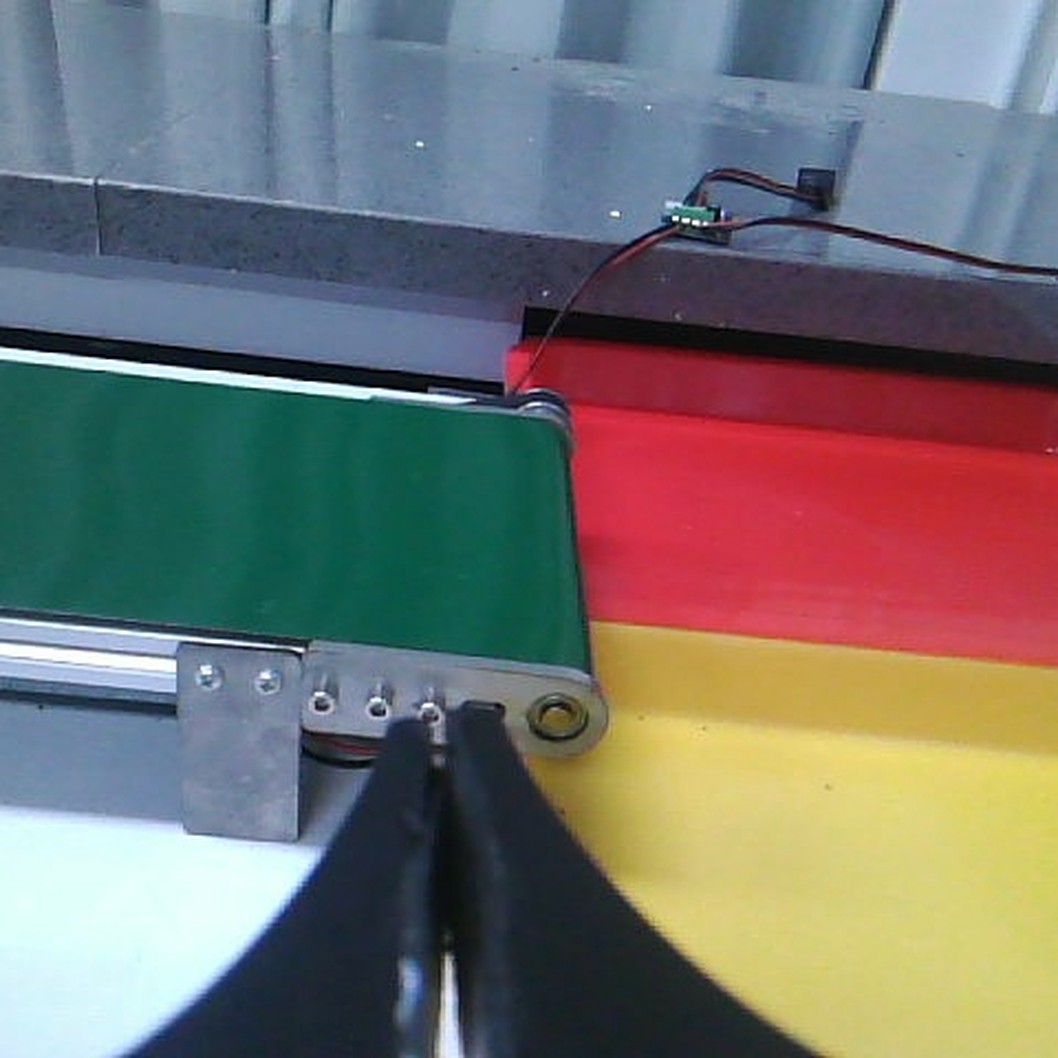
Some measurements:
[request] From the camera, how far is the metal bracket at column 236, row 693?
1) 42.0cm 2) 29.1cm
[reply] 2
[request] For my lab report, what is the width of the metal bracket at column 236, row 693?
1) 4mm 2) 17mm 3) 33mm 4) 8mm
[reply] 3
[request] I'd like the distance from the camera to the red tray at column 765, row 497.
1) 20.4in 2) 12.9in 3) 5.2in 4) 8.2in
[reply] 1
